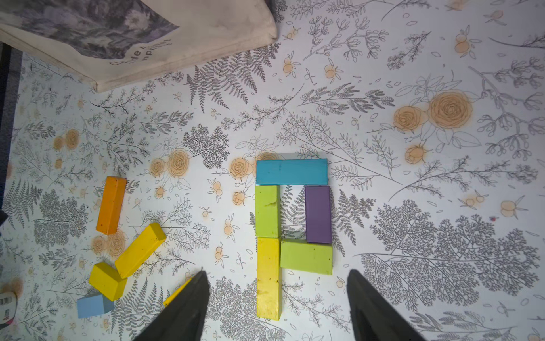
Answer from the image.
[request] At what distance from the camera does point x=341, y=104 appear?
[reply] The depth is 24 cm.
[request] What's the distance between point x=299, y=59 and point x=341, y=104?
[reply] Roughly 8 cm in a straight line.
[request] In this image, which is closer: point x=246, y=245 or point x=416, y=278?
[reply] I'd say point x=416, y=278.
